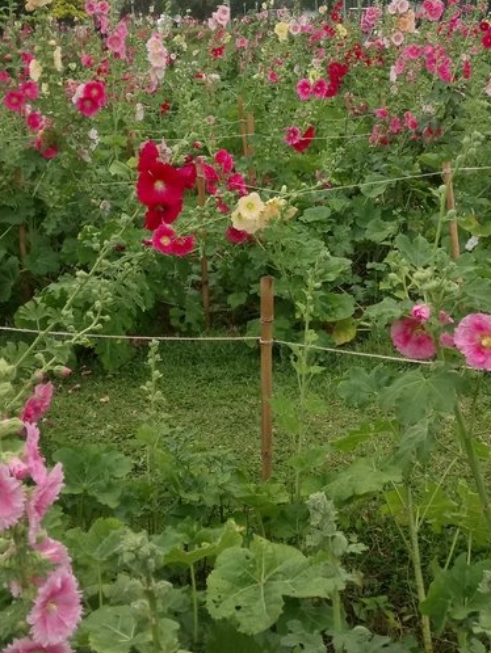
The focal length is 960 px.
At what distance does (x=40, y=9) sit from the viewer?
4.93 metres

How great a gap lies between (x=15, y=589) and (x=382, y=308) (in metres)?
0.82

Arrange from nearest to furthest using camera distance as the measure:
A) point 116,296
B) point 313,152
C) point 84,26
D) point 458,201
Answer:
point 116,296 < point 458,201 < point 313,152 < point 84,26

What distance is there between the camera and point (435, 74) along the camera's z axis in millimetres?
5531

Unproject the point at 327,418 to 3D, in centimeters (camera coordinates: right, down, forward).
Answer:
(33, 37, 383)

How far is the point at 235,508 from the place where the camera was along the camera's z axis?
103 inches

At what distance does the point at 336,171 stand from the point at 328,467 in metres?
2.53

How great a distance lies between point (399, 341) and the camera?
6.72 ft

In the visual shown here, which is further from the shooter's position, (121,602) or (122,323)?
(122,323)

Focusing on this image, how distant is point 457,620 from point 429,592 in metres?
0.25

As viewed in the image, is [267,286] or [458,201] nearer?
[267,286]

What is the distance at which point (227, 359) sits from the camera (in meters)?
4.48

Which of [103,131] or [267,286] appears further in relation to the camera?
[103,131]

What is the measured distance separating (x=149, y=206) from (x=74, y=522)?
4.13ft

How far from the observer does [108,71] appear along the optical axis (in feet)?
19.5

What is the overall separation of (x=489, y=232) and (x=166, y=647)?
379 cm

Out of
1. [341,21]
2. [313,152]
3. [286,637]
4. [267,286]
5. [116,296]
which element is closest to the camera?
[286,637]

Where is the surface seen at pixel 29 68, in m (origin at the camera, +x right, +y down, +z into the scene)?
(-1.07, -1.28, 4.74)

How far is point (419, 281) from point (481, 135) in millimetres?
900

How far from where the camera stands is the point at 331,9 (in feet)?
31.9

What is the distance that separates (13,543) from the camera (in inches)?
54.5

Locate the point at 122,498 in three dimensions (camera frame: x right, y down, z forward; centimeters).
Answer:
(-30, 42, 236)

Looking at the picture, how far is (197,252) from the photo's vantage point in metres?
4.66
